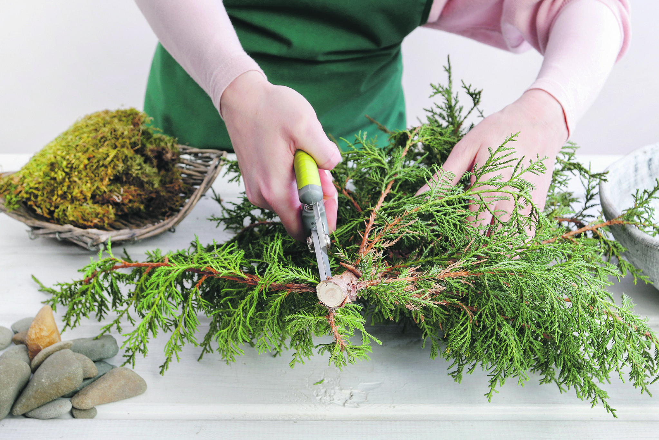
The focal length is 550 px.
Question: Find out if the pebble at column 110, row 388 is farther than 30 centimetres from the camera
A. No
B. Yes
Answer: B.

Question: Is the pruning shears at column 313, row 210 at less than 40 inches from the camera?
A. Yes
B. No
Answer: A.

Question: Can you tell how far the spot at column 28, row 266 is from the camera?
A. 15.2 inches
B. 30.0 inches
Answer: B.

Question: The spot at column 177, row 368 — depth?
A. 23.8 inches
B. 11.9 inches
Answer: A.

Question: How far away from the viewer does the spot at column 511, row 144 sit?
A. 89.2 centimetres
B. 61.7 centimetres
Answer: B.

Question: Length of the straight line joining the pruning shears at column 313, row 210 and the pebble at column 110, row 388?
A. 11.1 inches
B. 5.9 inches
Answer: A.

